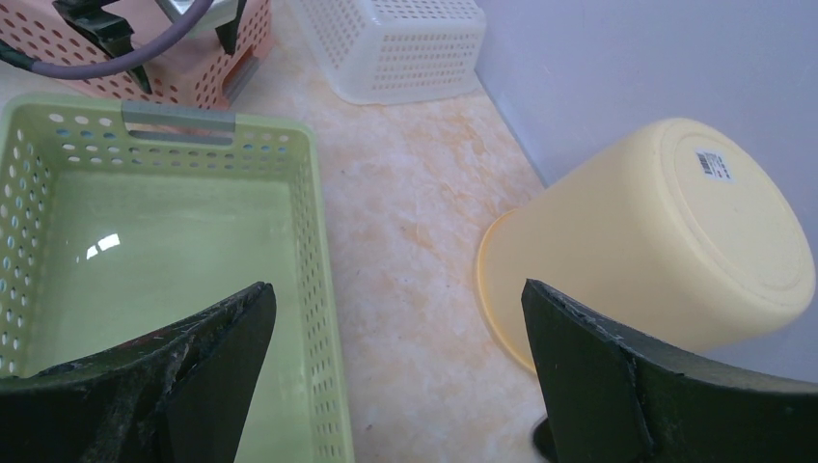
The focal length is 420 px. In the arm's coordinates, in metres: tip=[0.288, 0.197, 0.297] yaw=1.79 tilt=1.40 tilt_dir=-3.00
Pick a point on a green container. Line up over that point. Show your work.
Green container: pixel (157, 217)
Going straight down, the gripper lands at: (272, 397)
Gap right in the image ≈ -0.132 m
Gap up in the image ≈ 0.154 m
Image right, in the arm's axes = (cos(yaw), sin(yaw)) = (cos(1.79), sin(1.79)) = (-0.217, 0.976)
Image up, in the arm's axes = (-sin(yaw), cos(yaw)) = (-0.976, -0.217)
Move = gap right · image right + gap up · image up = -0.132 · (-0.217, 0.976) + 0.154 · (-0.976, -0.217) = (-0.122, -0.162) m
Target = tip + move = (0.288, 0.197) + (-0.122, -0.162) = (0.166, 0.035) m
Distance to move = √((-0.122)² + (-0.162)²) = 0.203 m
Already lined up (within 0.02 m)? 0.203 ≥ 0.02, so no
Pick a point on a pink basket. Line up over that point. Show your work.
Pink basket: pixel (200, 76)
Going straight down, the gripper lands at: (272, 397)
Gap right in the image ≈ -0.123 m
Gap up in the image ≈ 0.275 m
Image right, in the arm's axes = (cos(yaw), sin(yaw)) = (cos(1.79), sin(1.79)) = (-0.217, 0.976)
Image up, in the arm's axes = (-sin(yaw), cos(yaw)) = (-0.976, -0.217)
Move = gap right · image right + gap up · image up = -0.123 · (-0.217, 0.976) + 0.275 · (-0.976, -0.217) = (-0.242, -0.180) m
Target = tip + move = (0.288, 0.197) + (-0.242, -0.180) = (0.046, 0.017) m
Distance to move = √((-0.242)² + (-0.180)²) = 0.302 m
Already lined up (within 0.02 m)? 0.302 ≥ 0.02, so no
